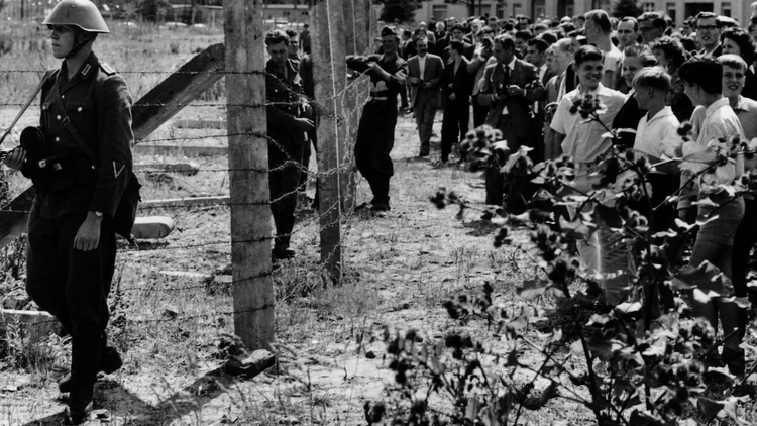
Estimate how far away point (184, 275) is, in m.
7.86
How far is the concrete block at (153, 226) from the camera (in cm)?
893.0
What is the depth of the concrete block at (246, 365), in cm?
558.6
